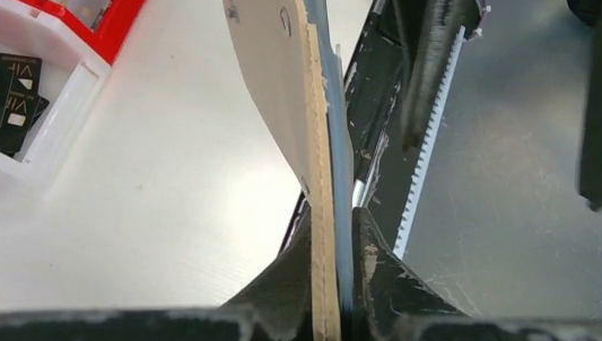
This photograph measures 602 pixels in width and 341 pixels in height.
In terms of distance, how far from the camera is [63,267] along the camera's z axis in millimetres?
424

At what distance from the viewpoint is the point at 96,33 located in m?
0.425

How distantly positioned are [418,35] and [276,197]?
371 mm

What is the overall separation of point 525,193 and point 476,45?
20.8cm

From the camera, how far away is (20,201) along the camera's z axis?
423 millimetres

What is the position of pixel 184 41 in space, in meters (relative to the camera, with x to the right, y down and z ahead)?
(-0.115, -0.130, 0.500)

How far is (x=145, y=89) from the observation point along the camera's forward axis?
476 mm

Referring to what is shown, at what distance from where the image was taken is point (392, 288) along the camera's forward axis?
0.283ft

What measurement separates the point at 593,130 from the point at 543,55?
64.4 centimetres

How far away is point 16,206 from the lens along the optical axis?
421mm

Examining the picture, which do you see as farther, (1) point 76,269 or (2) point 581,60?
(2) point 581,60

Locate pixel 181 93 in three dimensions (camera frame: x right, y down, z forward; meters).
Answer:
(-0.115, -0.076, 0.487)

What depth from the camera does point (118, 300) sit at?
0.431 metres

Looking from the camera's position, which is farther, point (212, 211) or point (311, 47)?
point (212, 211)

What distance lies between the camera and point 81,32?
0.406 metres

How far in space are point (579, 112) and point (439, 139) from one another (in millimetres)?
264

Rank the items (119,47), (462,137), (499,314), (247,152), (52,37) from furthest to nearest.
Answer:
(462,137)
(499,314)
(247,152)
(119,47)
(52,37)
